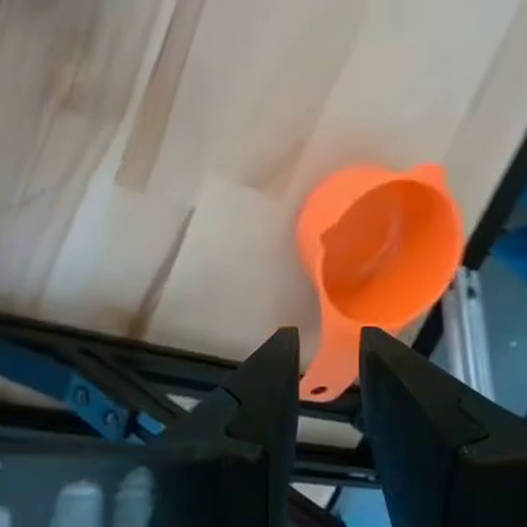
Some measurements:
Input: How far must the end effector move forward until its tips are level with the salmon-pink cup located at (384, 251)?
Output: 7.7 in.
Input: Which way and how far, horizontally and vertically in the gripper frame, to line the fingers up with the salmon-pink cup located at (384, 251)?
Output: Right: 1.9 in / down: 1.5 in.
